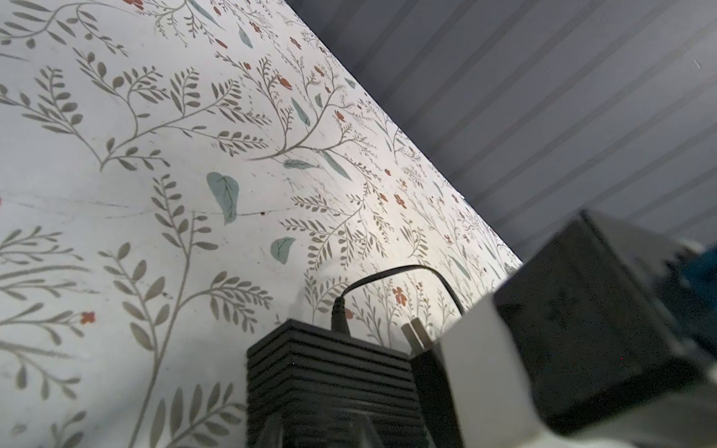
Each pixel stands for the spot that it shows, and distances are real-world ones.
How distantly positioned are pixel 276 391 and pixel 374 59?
1.681 ft

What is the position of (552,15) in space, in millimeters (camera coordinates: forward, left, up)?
(481, -243, 247)

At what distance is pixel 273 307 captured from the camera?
148 millimetres

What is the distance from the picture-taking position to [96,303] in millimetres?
96

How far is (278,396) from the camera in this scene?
101 millimetres

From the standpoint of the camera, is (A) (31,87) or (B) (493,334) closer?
(B) (493,334)

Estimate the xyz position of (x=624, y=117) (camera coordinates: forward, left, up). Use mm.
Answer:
(522, -358, 134)

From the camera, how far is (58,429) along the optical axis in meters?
0.07

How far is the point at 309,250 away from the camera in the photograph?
0.19 m

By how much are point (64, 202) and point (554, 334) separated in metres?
0.14

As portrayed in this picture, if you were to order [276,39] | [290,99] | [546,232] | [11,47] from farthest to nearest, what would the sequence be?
1. [546,232]
2. [276,39]
3. [290,99]
4. [11,47]

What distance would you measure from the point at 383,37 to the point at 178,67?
38.4 cm

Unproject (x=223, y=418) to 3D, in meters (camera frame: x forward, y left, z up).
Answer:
(0.105, 0.045, -0.060)

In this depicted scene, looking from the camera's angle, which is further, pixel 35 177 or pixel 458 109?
pixel 458 109

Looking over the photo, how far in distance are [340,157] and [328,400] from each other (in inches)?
8.77

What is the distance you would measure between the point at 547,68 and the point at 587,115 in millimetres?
87

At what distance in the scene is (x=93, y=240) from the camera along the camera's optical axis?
105mm

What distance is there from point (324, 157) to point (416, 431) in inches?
7.85

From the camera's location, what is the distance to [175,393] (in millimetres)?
98

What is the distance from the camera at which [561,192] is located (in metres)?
0.58

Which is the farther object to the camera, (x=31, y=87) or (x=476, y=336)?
(x=31, y=87)

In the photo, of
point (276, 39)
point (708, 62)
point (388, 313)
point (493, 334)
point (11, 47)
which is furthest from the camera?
point (708, 62)

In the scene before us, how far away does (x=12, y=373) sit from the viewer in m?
0.07
